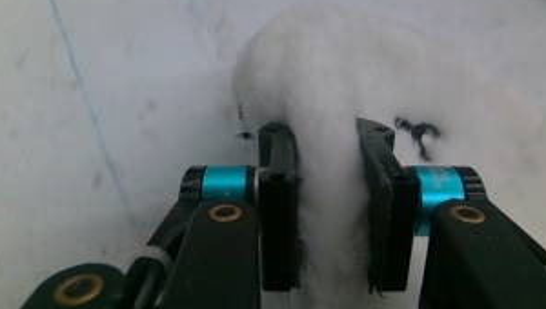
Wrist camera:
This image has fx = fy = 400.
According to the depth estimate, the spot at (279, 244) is 3.3 inches from the camera.
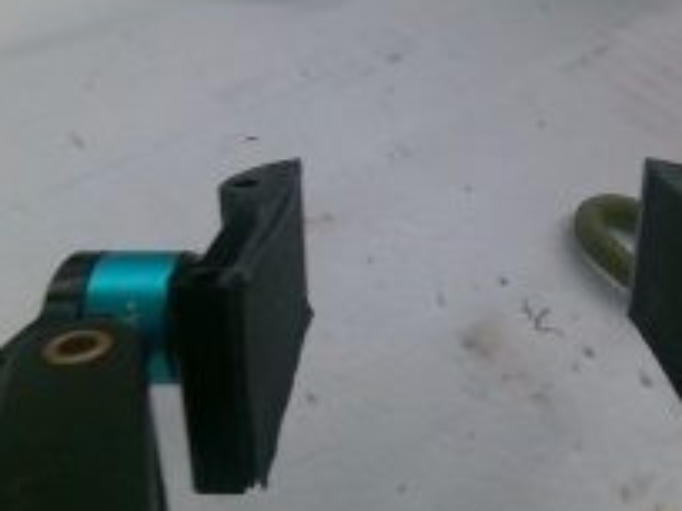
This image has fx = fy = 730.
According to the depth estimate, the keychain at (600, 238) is 6.7 inches from the camera.
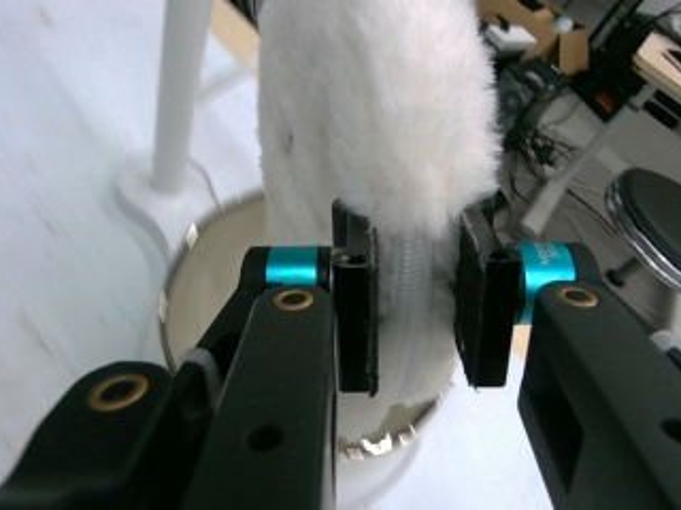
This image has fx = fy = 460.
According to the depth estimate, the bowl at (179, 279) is 7.8 inches from the camera.
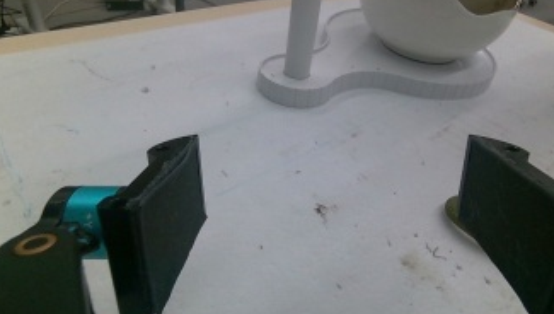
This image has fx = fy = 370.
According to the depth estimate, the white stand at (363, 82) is 11.8 inches from the camera.
